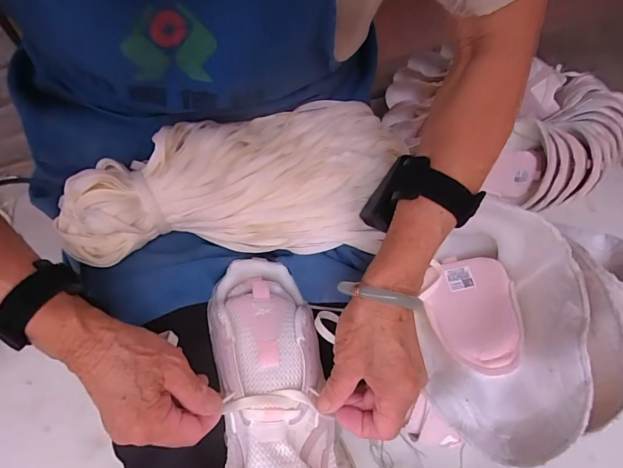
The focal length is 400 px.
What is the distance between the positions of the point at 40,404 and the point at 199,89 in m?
0.60

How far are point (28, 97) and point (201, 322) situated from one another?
27.9cm

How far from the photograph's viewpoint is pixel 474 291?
1.280 feet

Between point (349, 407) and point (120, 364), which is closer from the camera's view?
point (120, 364)

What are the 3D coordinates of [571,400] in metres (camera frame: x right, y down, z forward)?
(0.180, 0.115, 0.276)

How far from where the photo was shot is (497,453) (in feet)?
0.93

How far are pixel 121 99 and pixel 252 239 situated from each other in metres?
0.16

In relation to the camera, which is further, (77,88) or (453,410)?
(77,88)

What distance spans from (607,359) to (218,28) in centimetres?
36.6

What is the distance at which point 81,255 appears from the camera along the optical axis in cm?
32.4

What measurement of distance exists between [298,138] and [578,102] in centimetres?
69.4

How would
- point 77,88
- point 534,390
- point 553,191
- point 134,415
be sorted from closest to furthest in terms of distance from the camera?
1. point 134,415
2. point 534,390
3. point 77,88
4. point 553,191

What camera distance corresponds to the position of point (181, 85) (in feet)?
1.05

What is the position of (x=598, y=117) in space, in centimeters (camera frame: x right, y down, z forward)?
(54.0, -22.0, 75.0)

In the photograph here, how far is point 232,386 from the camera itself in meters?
0.33

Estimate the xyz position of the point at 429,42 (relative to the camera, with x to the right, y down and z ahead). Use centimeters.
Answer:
(31.9, -51.4, 107.0)

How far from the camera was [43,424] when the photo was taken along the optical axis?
24.63 inches

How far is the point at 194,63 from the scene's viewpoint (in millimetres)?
307

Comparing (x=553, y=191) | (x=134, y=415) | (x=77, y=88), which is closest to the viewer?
(x=134, y=415)

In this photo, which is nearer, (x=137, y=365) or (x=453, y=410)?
(x=137, y=365)

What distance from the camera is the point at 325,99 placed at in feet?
1.35

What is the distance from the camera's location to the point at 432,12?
41.44 inches

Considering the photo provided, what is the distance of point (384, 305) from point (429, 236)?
60 mm
